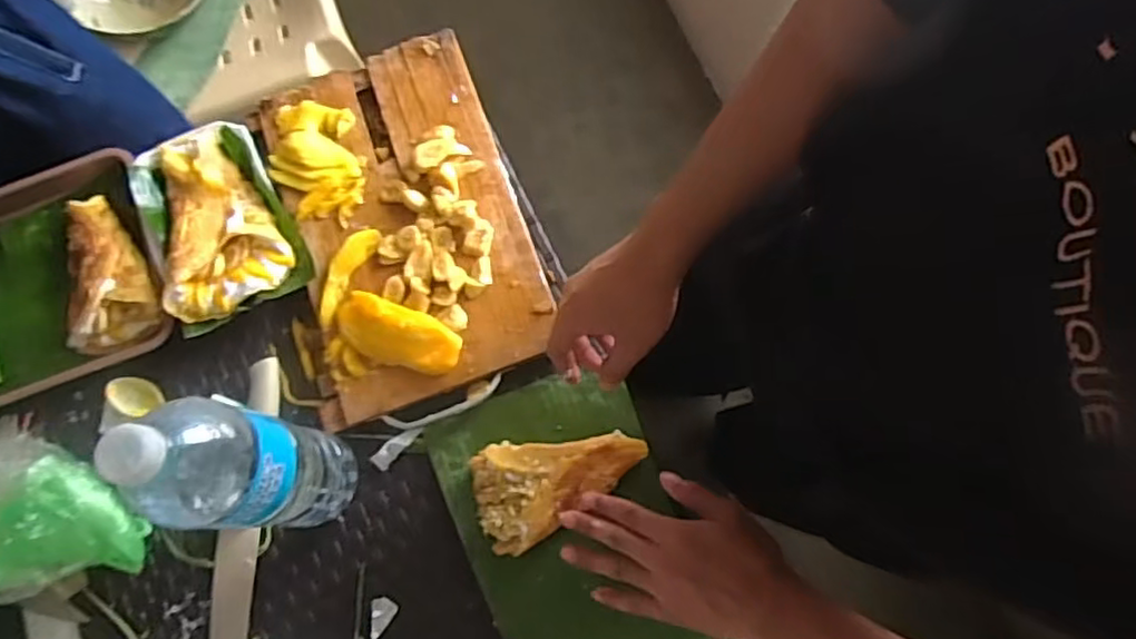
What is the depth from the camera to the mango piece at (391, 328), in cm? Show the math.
Edge pixels: (336, 313), (459, 361)
Actual size across the line of sight ≈ 11.5 cm
Size in the image = √((459 − 336)² + (361 − 313)²) = 132 px
Focal length ≈ 720 px
Distance = focal length × actual size ÷ size in the image = 720 × 11.5 ÷ 132 = 62.7 cm
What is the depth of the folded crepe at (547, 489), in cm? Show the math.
Edge pixels: (492, 550), (645, 441)
Actual size across the line of sight ≈ 15.5 cm
Size in the image = √((645 − 492)² + (550 − 441)²) = 188 px
Distance = focal length × actual size ÷ size in the image = 720 × 15.5 ÷ 188 = 59.4 cm
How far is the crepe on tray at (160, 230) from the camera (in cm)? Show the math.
Edge pixels: (180, 134), (251, 307)
Actual size across the line of sight ≈ 17.3 cm
Size in the image = √((251 − 180)² + (307 − 134)²) = 187 px
Distance = focal length × actual size ÷ size in the image = 720 × 17.3 ÷ 187 = 66.6 cm
